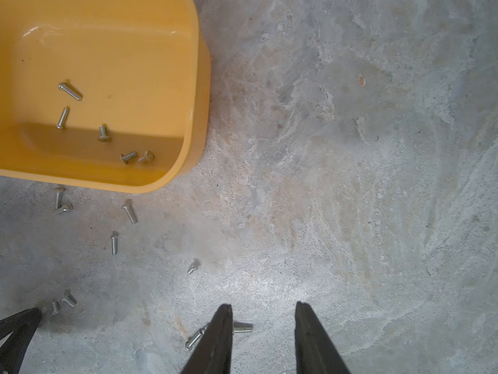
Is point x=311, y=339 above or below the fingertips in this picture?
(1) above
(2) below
(2) below
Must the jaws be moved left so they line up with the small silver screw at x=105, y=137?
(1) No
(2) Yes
(2) Yes
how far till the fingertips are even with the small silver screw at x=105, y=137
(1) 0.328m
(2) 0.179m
(2) 0.179m
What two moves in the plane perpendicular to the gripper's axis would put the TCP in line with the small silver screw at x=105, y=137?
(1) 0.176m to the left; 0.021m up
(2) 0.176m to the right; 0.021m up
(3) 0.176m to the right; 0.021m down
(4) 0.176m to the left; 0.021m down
(1) 0.176m to the left; 0.021m up
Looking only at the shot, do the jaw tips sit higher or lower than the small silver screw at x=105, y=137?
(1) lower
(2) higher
(1) lower
